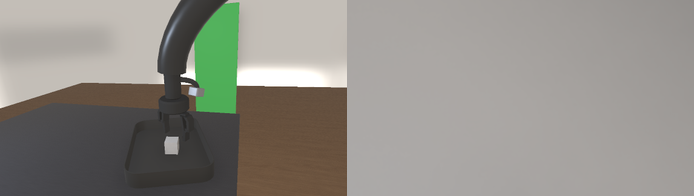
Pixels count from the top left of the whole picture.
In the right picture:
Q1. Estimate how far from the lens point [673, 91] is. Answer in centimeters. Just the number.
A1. 12.8

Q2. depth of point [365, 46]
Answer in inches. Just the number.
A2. 5.0

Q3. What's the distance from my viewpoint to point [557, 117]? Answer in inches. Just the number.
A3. 5.1

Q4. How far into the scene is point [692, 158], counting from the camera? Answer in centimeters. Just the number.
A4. 13.1

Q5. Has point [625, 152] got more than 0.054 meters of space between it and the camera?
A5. yes

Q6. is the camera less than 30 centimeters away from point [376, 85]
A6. yes

